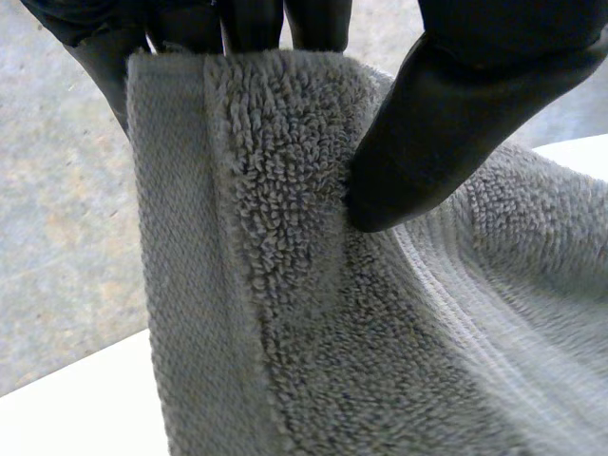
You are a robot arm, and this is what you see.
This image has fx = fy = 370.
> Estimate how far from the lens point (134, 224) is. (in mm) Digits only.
512
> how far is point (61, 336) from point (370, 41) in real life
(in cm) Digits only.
68.7
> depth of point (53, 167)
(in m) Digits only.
0.461
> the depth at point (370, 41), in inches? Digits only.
27.0
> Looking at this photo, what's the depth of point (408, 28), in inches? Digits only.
28.6
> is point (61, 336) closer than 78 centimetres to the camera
Yes
